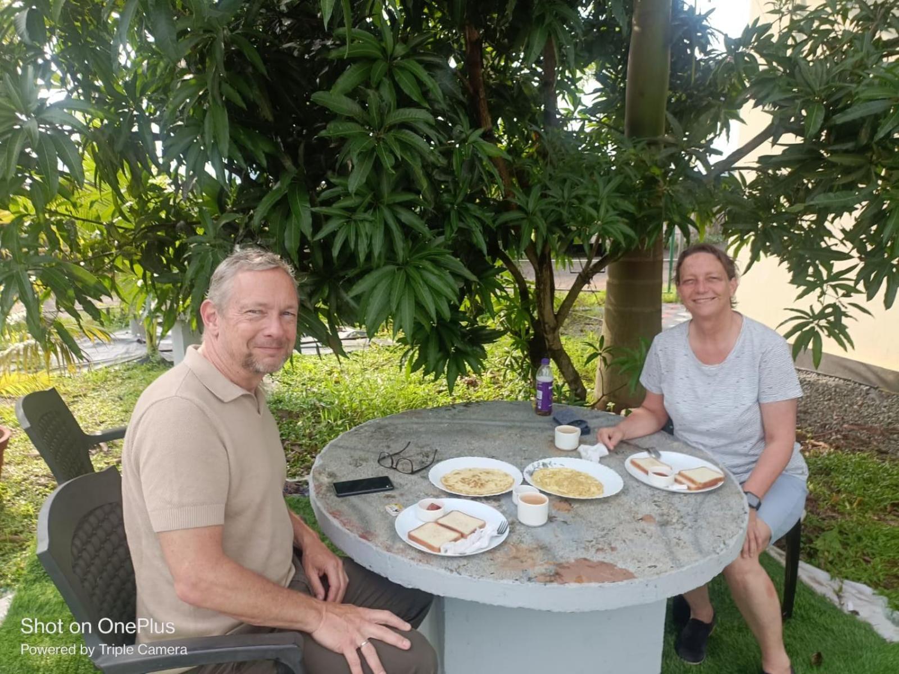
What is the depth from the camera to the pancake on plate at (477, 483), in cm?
192.8
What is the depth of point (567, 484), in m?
1.903
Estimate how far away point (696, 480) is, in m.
1.914
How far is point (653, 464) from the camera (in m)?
2.025
